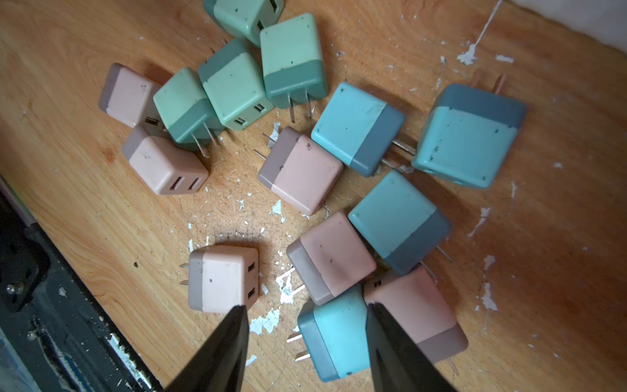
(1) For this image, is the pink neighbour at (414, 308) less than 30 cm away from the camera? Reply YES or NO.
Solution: YES.
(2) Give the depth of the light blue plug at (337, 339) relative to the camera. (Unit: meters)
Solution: 0.134 m.
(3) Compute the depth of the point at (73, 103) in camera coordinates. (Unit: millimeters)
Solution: 231 mm.
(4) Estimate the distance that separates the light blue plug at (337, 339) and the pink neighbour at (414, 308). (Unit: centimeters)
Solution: 4.9 cm.
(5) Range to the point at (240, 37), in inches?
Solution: 6.7 in.
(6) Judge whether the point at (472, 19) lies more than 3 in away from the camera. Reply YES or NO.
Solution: YES.
